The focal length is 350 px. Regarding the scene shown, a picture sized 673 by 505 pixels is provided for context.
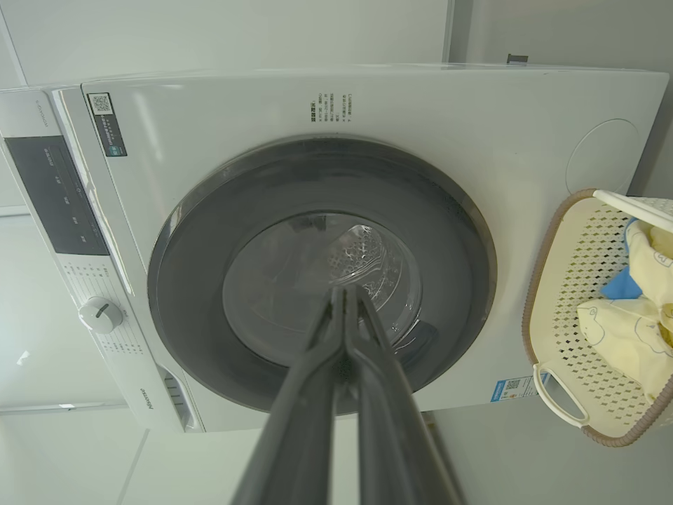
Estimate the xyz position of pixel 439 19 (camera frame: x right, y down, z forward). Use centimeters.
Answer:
(27.0, -61.1, 88.6)

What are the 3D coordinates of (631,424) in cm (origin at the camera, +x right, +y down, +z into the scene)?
(36.2, 21.2, 40.2)

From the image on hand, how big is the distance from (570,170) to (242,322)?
50.9cm

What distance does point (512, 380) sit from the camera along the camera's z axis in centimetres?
65.0

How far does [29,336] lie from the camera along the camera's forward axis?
3.643 ft

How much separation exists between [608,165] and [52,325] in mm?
1459

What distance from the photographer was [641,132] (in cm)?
42.2

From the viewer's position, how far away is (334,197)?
1.369ft

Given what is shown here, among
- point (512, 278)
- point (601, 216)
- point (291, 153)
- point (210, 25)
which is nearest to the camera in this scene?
point (291, 153)

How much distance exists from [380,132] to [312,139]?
83 millimetres

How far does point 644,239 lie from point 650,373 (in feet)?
0.56

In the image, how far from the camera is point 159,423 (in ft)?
2.03

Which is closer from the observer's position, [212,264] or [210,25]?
[212,264]

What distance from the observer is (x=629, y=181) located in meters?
0.46

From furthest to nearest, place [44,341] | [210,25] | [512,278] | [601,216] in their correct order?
1. [44,341]
2. [210,25]
3. [512,278]
4. [601,216]

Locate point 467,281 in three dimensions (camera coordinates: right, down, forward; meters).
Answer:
(0.182, 0.041, 0.475)

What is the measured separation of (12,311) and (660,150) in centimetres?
158.7

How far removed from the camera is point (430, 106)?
1.271 ft

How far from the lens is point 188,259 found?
443 millimetres

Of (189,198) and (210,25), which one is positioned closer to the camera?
(189,198)

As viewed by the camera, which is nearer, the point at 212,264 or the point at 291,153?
the point at 291,153

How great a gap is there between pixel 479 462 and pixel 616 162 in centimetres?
100.4

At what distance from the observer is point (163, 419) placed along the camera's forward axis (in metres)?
0.61
